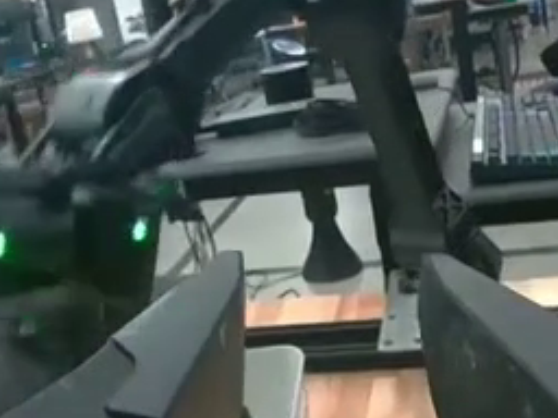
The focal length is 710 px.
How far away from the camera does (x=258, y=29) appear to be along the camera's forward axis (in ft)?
1.54

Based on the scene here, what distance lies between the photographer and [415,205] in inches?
25.80

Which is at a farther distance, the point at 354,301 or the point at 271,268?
the point at 271,268

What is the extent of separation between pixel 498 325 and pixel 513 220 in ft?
3.09

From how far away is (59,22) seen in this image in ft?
16.02

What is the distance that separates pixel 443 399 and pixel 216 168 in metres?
1.02

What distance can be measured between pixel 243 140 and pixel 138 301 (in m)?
0.83

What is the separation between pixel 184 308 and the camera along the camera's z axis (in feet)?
0.28

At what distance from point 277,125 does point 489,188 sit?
0.41 metres

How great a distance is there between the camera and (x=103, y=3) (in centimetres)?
491.4

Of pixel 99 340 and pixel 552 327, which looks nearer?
pixel 552 327

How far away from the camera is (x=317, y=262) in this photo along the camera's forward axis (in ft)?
9.95

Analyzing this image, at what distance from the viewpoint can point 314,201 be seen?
3.02 meters

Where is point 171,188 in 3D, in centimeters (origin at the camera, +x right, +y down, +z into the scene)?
(-6.6, -1.3, 42.9)

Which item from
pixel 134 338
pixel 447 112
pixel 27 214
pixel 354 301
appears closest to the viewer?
pixel 134 338

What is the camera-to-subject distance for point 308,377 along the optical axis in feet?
2.46

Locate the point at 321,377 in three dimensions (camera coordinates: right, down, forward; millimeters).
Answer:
(44, 174, 745)

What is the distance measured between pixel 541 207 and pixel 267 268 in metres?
2.36

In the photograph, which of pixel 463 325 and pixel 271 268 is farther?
pixel 271 268

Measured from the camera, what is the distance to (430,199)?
652 millimetres

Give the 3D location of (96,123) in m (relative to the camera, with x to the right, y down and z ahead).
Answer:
(-0.102, -0.048, 0.392)

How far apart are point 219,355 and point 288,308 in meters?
0.83

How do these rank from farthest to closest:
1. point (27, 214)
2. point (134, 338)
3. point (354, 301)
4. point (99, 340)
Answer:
point (354, 301) > point (99, 340) > point (27, 214) > point (134, 338)
